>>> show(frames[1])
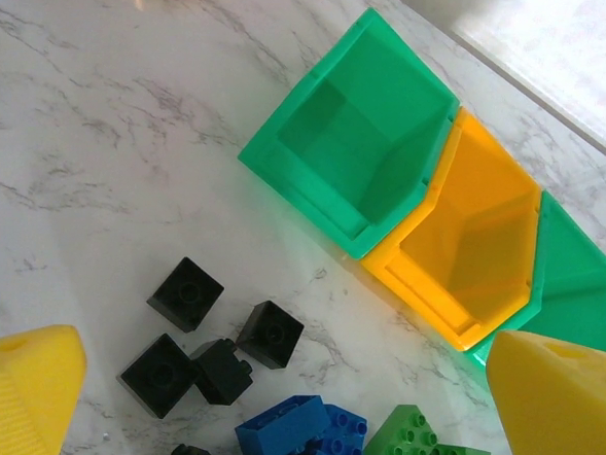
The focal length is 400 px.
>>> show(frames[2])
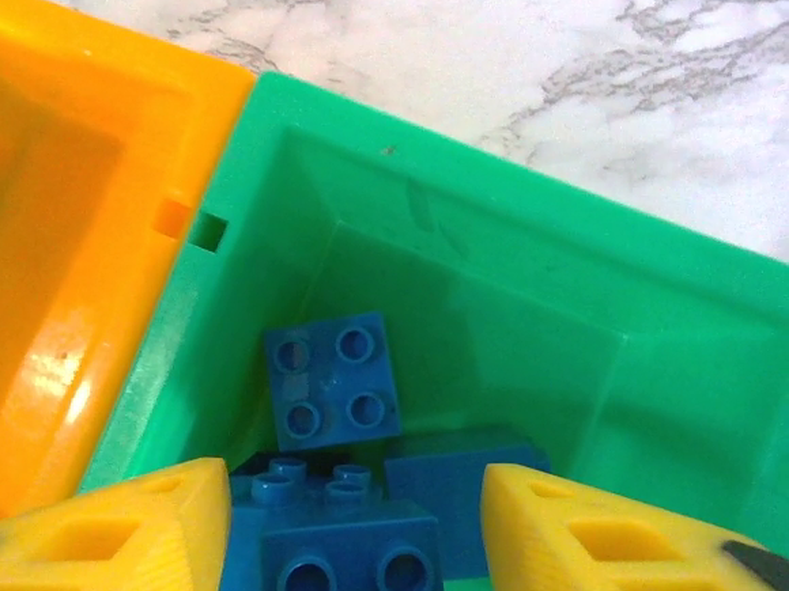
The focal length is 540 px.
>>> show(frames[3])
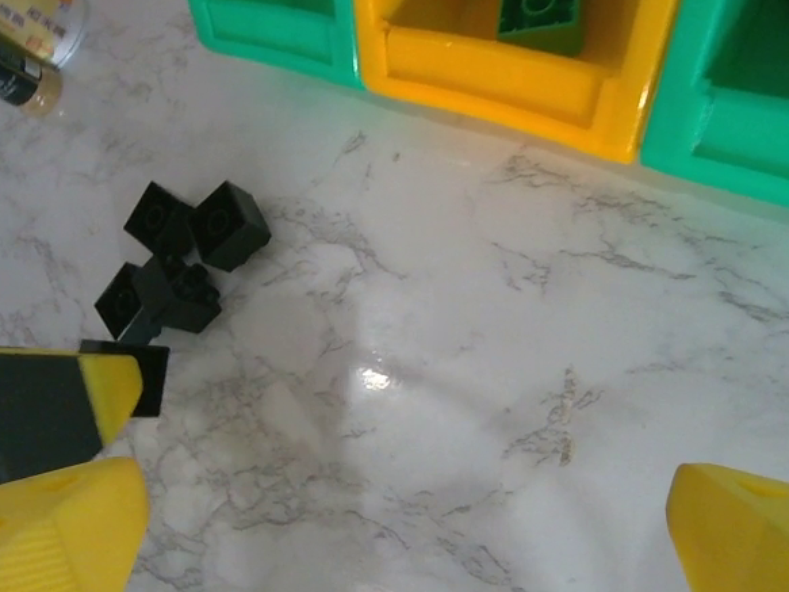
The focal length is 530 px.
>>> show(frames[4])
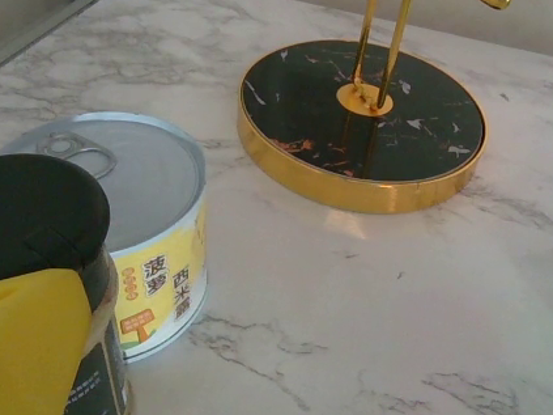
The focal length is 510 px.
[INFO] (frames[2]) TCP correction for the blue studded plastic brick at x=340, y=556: Left by 3 mm; down by 7 mm.
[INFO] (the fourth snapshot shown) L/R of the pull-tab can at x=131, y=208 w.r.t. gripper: Left.
